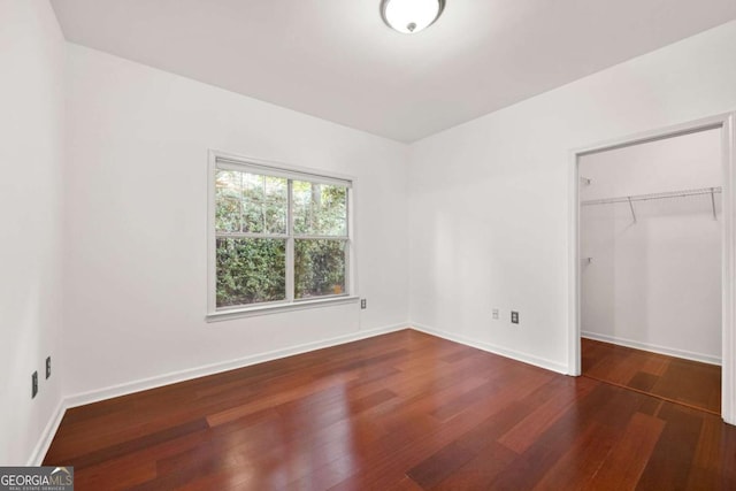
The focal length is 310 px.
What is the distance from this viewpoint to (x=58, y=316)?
2.12 metres

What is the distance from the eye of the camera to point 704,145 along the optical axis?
10.1ft

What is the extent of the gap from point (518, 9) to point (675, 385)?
3154mm

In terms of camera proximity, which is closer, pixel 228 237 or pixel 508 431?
pixel 508 431

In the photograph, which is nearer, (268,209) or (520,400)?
(520,400)

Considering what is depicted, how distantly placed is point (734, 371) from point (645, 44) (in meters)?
2.35

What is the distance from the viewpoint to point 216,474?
5.23ft

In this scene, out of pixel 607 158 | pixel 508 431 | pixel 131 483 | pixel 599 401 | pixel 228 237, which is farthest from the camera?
pixel 607 158

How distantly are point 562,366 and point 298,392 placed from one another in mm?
2398

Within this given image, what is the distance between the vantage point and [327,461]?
1689 mm

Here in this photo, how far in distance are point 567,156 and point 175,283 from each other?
3.69 m

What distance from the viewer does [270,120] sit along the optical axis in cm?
323

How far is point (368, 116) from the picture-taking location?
11.7 ft

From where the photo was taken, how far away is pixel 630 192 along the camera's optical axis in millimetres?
3559

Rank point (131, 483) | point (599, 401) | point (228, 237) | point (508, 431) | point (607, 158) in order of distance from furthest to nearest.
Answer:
point (607, 158) → point (228, 237) → point (599, 401) → point (508, 431) → point (131, 483)

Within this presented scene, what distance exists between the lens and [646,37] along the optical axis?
2.19m

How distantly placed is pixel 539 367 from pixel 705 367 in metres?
1.53

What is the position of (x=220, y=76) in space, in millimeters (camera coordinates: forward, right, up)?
(2717, -1299, 1486)

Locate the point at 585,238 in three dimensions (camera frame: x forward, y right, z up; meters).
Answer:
(3.95, 2.78, 0.09)

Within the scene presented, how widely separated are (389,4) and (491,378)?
2936mm

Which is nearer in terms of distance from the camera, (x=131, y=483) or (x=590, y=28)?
(x=131, y=483)

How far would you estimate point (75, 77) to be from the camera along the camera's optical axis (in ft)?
7.50

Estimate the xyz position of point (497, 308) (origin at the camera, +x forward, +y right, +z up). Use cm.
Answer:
(343, 143, -70)
